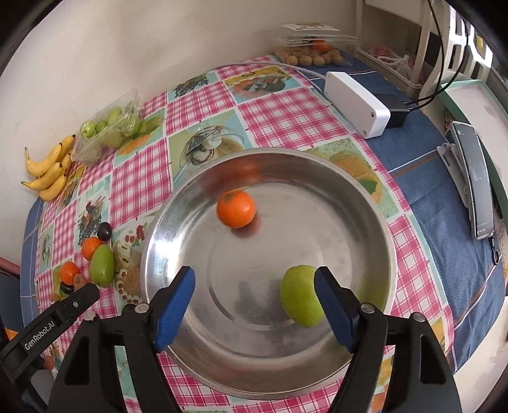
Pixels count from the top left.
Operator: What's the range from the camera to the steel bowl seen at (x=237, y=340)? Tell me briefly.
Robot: About 15.4 centimetres from the camera.
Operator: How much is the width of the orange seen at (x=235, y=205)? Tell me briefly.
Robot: 3.5 centimetres wide.
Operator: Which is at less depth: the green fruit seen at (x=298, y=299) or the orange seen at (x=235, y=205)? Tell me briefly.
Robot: the green fruit
